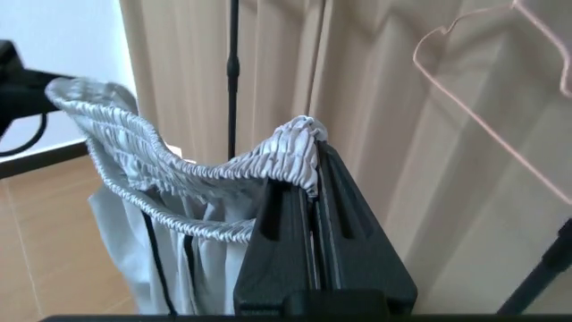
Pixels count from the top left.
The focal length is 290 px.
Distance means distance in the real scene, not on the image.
Measured point to point, point column 46, row 145 and point column 386, row 197 are 1943 mm apart.
From the viewpoint of this photo, point column 469, row 135 is 548 mm away.
Relative to the camera, point column 53, row 290 sits at a depth of 1076 mm.
Point column 130, row 15 lies at roughly 1495 mm from the camera.
Measured from the camera, point column 386, row 197 is 763 mm away.
The straight-line distance between point column 469, row 135 and point column 130, row 15 is 1654 mm.
The estimated depth of point column 46, row 145 from the camera is 1701 mm.
The distance from the camera to point column 299, row 84 is 828 mm.
